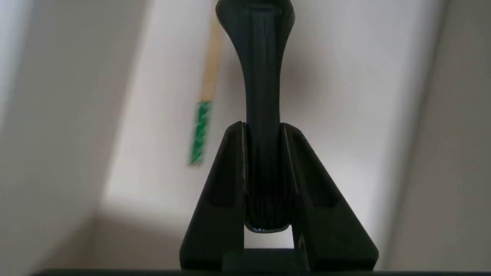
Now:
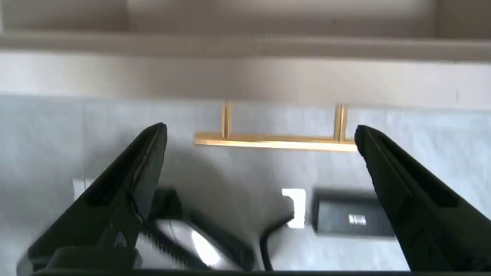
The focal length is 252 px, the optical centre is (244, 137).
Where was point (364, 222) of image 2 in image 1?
out of view
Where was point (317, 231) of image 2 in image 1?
out of view
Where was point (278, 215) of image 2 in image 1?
out of view
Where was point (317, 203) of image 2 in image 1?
out of view
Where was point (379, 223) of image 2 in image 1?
out of view
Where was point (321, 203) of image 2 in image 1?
out of view
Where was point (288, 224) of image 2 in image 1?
out of view
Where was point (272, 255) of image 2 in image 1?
out of view
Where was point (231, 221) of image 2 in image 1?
out of view
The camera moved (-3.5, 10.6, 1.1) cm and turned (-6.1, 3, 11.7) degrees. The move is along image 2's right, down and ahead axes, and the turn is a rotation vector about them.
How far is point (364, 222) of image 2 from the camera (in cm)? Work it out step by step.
Same point in image 1: out of view, so can't triangulate
Depth by eye ~ 63.2 cm
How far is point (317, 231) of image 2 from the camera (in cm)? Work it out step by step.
Same point in image 1: out of view, so can't triangulate
Depth by eye ~ 64.9 cm
